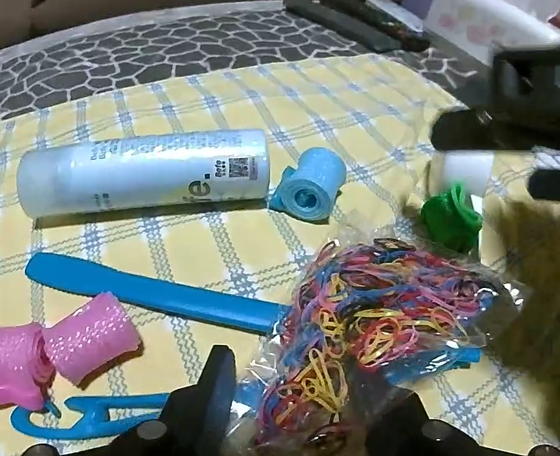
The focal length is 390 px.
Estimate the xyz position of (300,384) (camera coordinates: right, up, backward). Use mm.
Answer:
(5, -41, -96)

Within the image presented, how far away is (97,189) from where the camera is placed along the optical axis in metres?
0.156

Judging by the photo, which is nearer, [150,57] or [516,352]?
[516,352]

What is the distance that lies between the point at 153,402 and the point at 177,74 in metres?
0.248

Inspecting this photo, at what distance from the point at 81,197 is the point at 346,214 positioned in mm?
125

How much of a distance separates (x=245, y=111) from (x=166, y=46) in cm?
15.1

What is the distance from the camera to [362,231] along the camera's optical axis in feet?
0.587

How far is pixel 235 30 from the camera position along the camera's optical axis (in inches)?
14.33

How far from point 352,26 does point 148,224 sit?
336 mm

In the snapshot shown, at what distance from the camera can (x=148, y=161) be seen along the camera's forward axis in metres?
0.159

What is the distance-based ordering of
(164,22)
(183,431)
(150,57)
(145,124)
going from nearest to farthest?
(183,431) → (145,124) → (150,57) → (164,22)

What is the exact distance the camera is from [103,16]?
689mm

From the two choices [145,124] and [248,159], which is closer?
[248,159]

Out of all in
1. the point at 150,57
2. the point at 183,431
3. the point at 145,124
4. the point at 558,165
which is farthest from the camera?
the point at 150,57

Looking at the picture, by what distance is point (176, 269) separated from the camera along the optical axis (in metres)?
0.157

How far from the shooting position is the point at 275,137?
22.7 cm

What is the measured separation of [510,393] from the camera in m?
0.126

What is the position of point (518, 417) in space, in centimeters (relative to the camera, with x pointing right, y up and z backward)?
(9.5, -7.4, -11.9)

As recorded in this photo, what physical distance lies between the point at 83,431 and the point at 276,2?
523 millimetres

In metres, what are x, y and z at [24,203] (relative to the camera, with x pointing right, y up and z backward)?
(-0.119, 0.014, -0.151)

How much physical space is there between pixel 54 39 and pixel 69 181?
322mm

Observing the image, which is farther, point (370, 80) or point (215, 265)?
point (370, 80)

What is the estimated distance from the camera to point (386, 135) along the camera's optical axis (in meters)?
0.238
